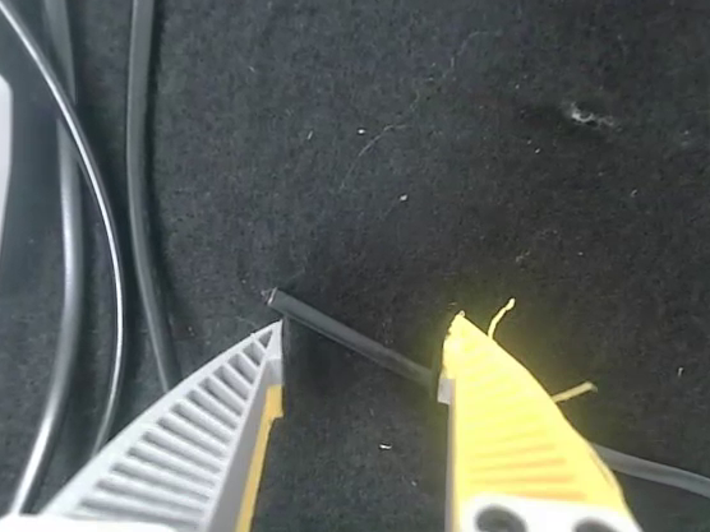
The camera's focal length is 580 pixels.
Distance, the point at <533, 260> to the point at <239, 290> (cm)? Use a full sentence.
A straight line from the point at <533, 260> to the point at <239, 290> would be 7.0 centimetres long.
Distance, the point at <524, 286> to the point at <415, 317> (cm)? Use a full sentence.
A straight line from the point at <524, 286> to the point at <415, 317> would be 2.7 centimetres long.
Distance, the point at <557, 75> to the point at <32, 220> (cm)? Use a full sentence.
A straight line from the point at <557, 75> to the point at <32, 220> would be 12.2 centimetres long.
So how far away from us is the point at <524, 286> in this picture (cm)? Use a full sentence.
Relative to the camera, the point at <524, 286> sits at a depth of 14.0 centimetres.
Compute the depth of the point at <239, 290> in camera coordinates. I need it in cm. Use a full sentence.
The camera is separated from the point at <239, 290> by 13.3 centimetres.
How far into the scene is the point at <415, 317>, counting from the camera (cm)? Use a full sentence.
As far as I can tell, the point at <415, 317> is 13.8 centimetres from the camera.
